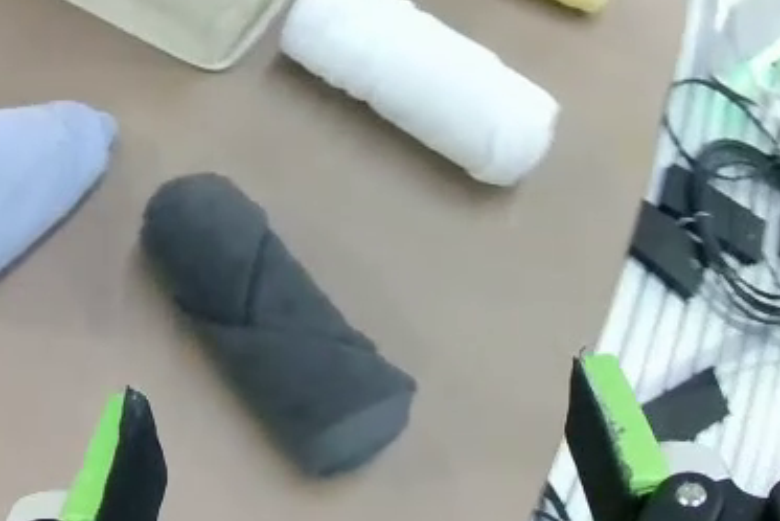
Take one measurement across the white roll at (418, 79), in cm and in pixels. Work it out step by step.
Actual size ≈ 8.1 cm
Opposite edges: (392, 121), (451, 30)
Apparent size = sqrt((451 - 392)^2 + (121 - 30)^2) = 108 px
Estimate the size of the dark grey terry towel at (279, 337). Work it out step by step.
Actual size ≈ 20.7 cm
Opposite edges: (153, 195), (379, 450)
Apparent size = sqrt((379 - 153)^2 + (450 - 195)^2) = 341 px
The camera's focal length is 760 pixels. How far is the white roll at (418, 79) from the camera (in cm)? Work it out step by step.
Depth = focal length * actual size / apparent size = 760 * 8.1 / 108 = 57.0 cm
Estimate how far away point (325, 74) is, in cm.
55.7
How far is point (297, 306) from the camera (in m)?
0.44
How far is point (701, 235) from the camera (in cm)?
73.7
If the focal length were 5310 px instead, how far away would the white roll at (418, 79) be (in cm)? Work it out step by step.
Depth = focal length * actual size / apparent size = 5310 * 8.1 / 108 = 398.2 cm
